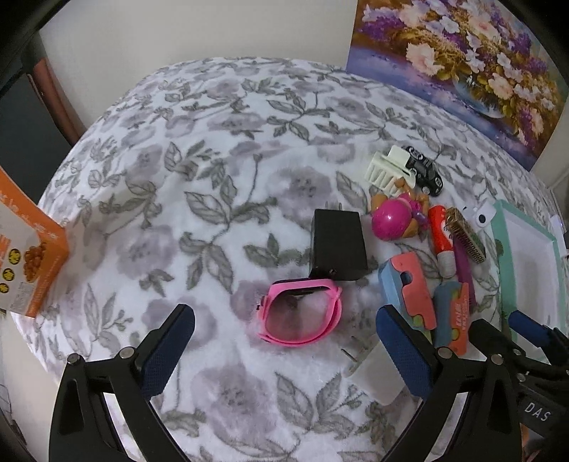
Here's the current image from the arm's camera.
The offset in depth of the surface at 276,112 relative to the surface at 167,280 is 9.1 centimetres.
The camera sees the surface at 169,328 at a depth of 8.1 centimetres.
Out of the surface at 421,129 and the surface at 221,367, closest to the camera is the surface at 221,367.
From where the picture was taken, the surface at 143,131 is about 25.5 centimetres away.
Relative to the camera, the surface at 326,182 sits at a depth of 21.3 centimetres.
